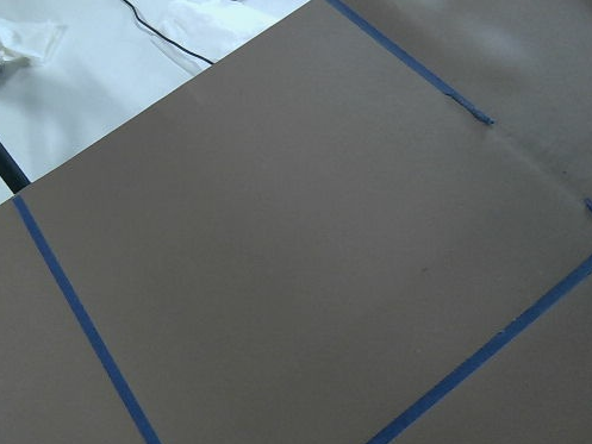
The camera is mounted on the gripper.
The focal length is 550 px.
| distance between the point at (296, 257) and the point at (186, 238) (meters) | 0.104 |
| estimated depth of the point at (79, 238) (meters) | 0.521 |
| est. distance the point at (518, 311) to the point at (297, 106) (meters) | 0.282 |
| the point at (417, 261) z distance from camera (meters) | 0.474 |
| spatial distance the point at (417, 261) to the point at (79, 238) (meters) | 0.313 |
| depth reading for the point at (157, 310) (meters) | 0.479 |
| sensor-to-point at (518, 311) distance (meters) | 0.445 |
